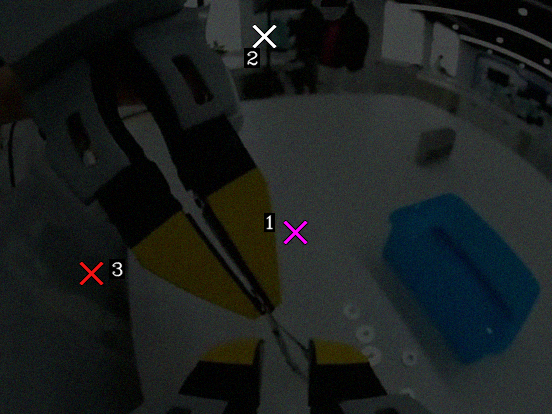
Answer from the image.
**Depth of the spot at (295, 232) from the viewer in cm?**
27.4 centimeters

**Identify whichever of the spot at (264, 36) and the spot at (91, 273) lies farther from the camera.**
The spot at (264, 36)

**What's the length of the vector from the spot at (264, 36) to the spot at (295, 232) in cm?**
185.0 centimeters

